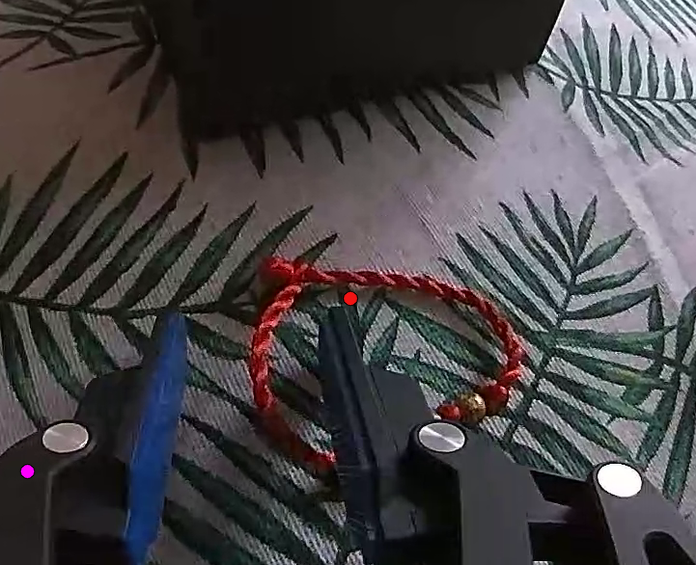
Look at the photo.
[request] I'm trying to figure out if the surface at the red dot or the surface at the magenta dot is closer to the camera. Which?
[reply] the surface at the magenta dot
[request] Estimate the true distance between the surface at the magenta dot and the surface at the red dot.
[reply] 3.5 inches
